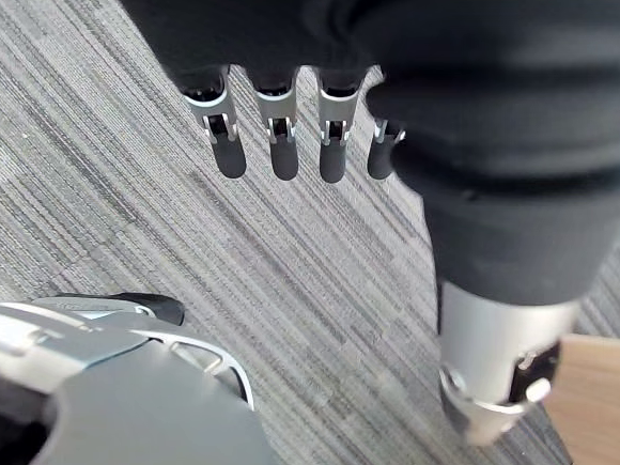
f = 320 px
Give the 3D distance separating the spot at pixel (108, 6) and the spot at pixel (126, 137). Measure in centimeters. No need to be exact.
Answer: 24 centimeters.
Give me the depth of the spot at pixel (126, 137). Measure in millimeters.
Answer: 562 millimeters.
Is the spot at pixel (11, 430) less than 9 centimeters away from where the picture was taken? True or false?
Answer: False.
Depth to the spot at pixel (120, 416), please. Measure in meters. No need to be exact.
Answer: 0.10 meters.
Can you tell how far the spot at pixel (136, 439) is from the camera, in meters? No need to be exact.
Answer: 0.09 meters.
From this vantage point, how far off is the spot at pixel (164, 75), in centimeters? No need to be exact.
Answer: 59 centimeters.
